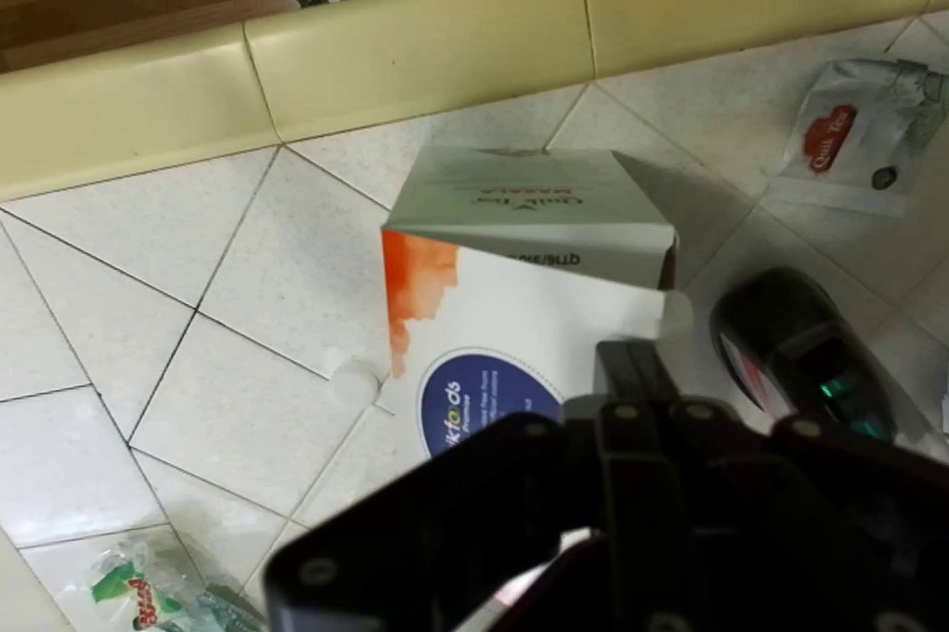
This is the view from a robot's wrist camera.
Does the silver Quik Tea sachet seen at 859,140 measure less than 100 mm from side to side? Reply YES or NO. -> YES
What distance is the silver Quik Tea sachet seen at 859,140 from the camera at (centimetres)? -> 31.5 cm
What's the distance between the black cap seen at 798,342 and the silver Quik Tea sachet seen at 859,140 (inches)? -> 4.4 in
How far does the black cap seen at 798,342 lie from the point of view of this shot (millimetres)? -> 286 mm
